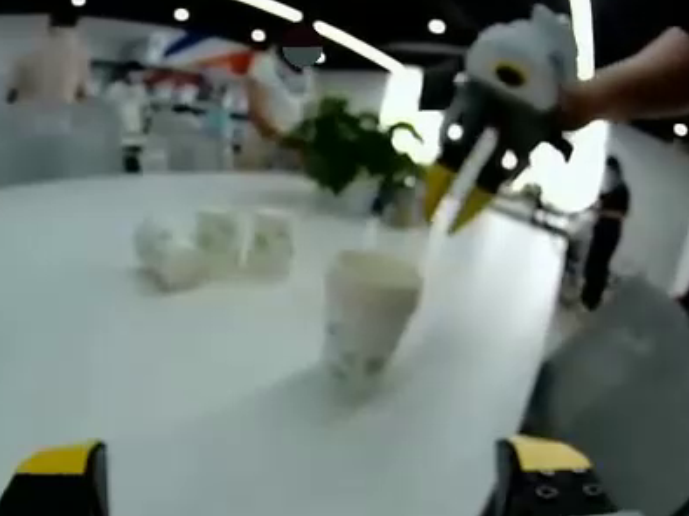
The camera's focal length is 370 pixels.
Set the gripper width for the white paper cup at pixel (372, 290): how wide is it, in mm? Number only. 58
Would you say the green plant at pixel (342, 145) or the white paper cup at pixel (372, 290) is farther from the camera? green plant
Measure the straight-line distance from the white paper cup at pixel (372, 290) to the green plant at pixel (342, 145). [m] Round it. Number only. 0.68
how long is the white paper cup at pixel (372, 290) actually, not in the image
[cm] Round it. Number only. 11
